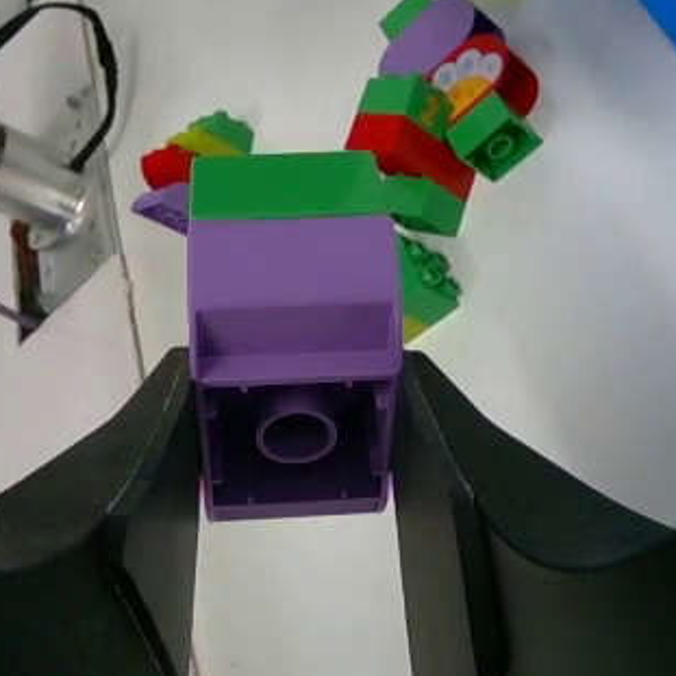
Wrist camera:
After a horizontal mirror of the image, is the green brick at (259, 183) found to the left or right of the green lego at (422, 205)?

right

Compared with the purple lego at (292, 296), does the green lego at (422, 205) need the focus ring turned more toward infinity?

yes

If the camera image is displayed rotated a half-turn, which side, left or right, would the green lego at (422, 205) be on relative to the purple lego at (292, 296)?

left

Which would a lidar pulse from the camera bounce back from sooner: the green brick at (259, 183) or the green lego at (422, 205)?

the green brick

